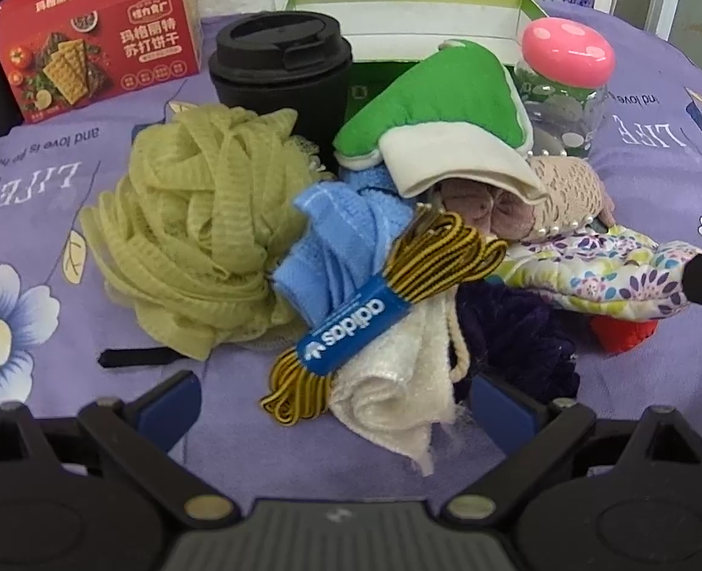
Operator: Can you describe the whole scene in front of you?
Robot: My open gripper jaws face a heap of cloths, a yellow-green mesh puff and a bundle of yellow and black laces on a purple fabric printed with flowers and words. Behind the heap are a black lidded cup, a green and white item and a jar with a pink spotted lid. A red box with a picture of crackers sits at the back left, near an open box with a green and white interior.
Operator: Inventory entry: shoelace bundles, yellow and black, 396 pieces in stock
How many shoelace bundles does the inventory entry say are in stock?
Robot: The entry lists 396 pieces in stock.
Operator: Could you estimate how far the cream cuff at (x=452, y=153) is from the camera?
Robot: 195 millimetres or so.
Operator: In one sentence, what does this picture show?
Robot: A pile of soft items, including a green mesh bath puff, cloths and a bundle of Adidas laces, lies on a purple floral fabric in front of a dark gripper.
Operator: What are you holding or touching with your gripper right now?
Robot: Nothing; the jaws look empty.
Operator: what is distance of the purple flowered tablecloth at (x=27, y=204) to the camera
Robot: I'd estimate 320 millimetres.
